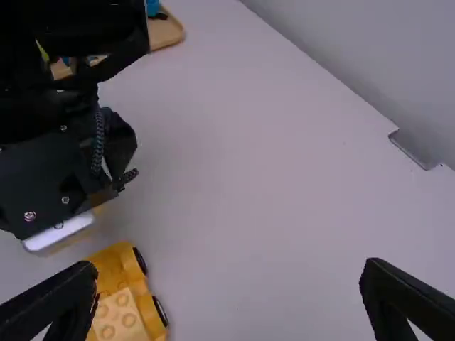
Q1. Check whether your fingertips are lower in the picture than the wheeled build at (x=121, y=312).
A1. no

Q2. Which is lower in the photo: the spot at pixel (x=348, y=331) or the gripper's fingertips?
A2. the spot at pixel (x=348, y=331)

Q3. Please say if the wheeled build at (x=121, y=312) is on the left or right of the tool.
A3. left

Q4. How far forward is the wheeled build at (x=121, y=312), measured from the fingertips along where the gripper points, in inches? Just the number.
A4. 2.8

